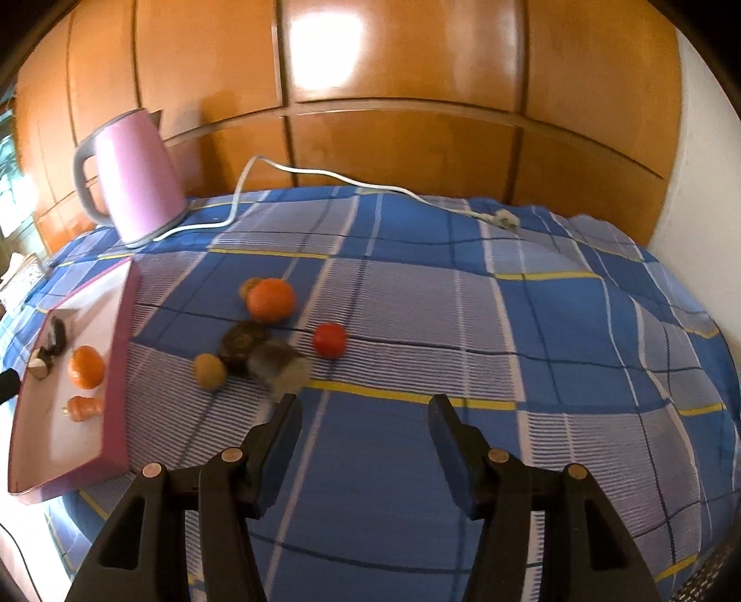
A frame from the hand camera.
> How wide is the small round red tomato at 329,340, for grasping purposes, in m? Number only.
0.025
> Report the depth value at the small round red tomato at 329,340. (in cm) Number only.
19.5
